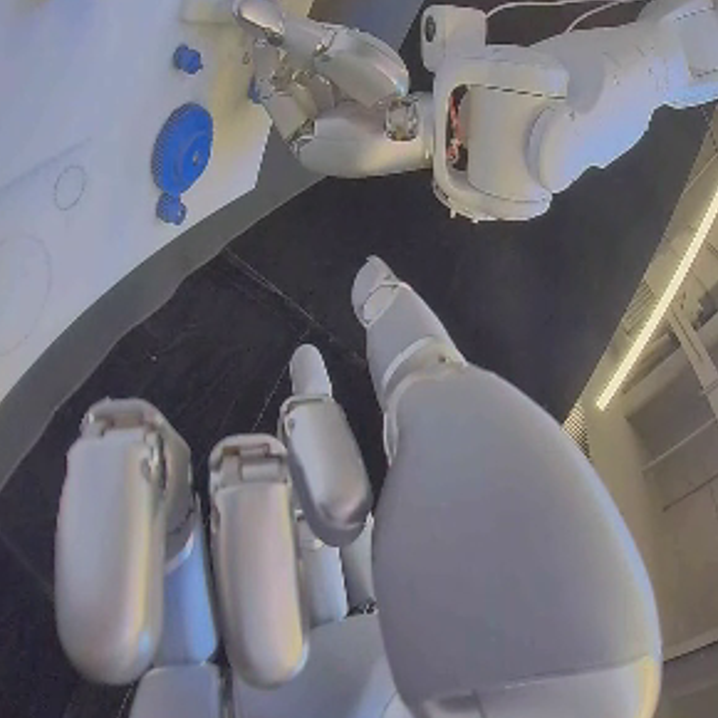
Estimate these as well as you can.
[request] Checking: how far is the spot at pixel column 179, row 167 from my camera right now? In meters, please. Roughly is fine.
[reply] 0.23 m, roughly.
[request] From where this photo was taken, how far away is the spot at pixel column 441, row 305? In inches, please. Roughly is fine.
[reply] 41 in or so.
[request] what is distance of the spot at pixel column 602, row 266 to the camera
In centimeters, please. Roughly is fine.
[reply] Estimated at 98 cm.
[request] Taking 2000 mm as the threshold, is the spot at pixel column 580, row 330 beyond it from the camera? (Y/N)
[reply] N
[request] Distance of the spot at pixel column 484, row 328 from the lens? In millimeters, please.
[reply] Close to 1076 mm.
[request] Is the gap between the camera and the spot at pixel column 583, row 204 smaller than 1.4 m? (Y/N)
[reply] Y
